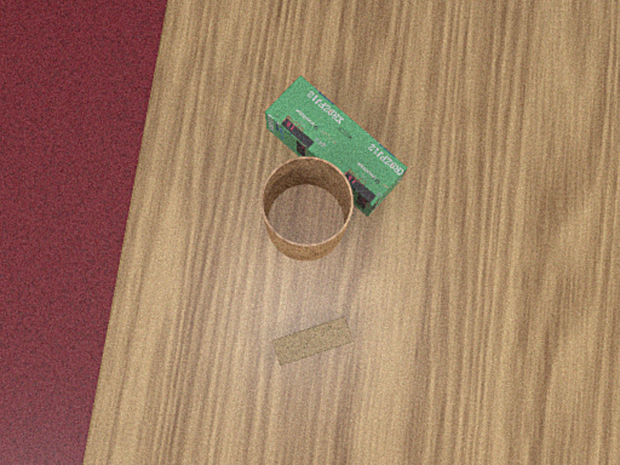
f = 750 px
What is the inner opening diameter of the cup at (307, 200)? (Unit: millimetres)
Approx. 66 mm.
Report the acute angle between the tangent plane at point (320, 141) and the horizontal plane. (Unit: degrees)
Approx. 0 deg.
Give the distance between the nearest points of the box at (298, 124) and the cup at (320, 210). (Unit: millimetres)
Approx. 4 mm.
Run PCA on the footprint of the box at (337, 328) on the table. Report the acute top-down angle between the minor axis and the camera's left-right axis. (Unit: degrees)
Approx. 67 deg.
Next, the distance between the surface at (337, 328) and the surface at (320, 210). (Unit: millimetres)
Approx. 102 mm.
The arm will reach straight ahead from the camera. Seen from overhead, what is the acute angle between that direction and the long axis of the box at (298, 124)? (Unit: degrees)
Approx. 53 deg.
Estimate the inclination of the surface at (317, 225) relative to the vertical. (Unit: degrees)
Approx. 90 deg.
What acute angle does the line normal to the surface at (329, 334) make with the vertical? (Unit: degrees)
Approx. 0 deg.
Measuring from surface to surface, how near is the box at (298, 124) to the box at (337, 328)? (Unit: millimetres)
Approx. 88 mm.
